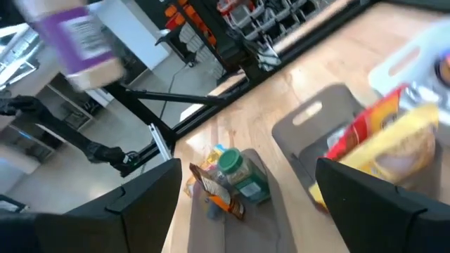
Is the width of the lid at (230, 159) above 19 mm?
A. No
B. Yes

B

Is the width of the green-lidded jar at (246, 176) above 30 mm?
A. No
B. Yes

B

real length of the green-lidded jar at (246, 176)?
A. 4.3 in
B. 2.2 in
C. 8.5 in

A

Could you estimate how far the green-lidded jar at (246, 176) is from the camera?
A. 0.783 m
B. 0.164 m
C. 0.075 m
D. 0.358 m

D

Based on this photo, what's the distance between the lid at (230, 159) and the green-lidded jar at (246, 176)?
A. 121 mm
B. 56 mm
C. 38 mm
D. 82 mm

C

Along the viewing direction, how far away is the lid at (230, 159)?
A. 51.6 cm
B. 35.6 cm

B

